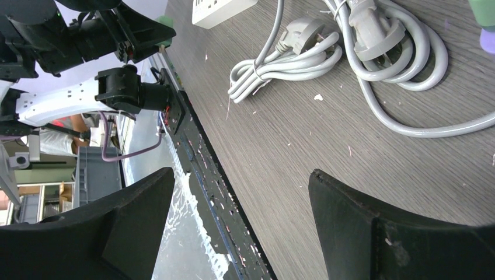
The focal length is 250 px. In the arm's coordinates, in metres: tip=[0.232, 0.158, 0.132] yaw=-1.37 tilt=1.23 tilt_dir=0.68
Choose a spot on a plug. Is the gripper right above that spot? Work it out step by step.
Plug: at (380, 32)
Spot straight below the gripper: (352, 173)
Gap right in the image ≈ 0.052 m
Gap up in the image ≈ 0.092 m
Image right, in the arm's axes = (cos(yaw), sin(yaw)) = (cos(-1.37), sin(-1.37)) = (0.199, -0.980)
Image up, in the arm's axes = (-sin(yaw), cos(yaw)) = (0.980, 0.199)
Move = gap right × image right + gap up × image up = 0.052 × (0.199, -0.980) + 0.092 × (0.980, 0.199) = (0.101, -0.033) m
New position = tip + move = (0.232, 0.158) + (0.101, -0.033) = (0.333, 0.125) m
Length of the move = √(0.101² + (-0.033)²) = 0.106 m
Lined up (within 0.02 m)? 0.106 ≥ 0.02, so no
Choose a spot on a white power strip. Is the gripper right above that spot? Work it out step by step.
White power strip: at (212, 11)
Spot straight below the gripper: (352, 173)
Gap right in the image ≈ -0.196 m
Gap up in the image ≈ 0.249 m
Image right, in the arm's axes = (cos(yaw), sin(yaw)) = (cos(-1.37), sin(-1.37)) = (0.199, -0.980)
Image up, in the arm's axes = (-sin(yaw), cos(yaw)) = (0.980, 0.199)
Move = gap right × image right + gap up × image up = -0.196 × (0.199, -0.980) + 0.249 × (0.980, 0.199) = (0.205, 0.242) m
New position = tip + move = (0.232, 0.158) + (0.205, 0.242) = (0.437, 0.400) m
Length of the move = √(0.205² + 0.242²) = 0.317 m
Lined up (within 0.02 m)? 0.317 ≥ 0.02, so no
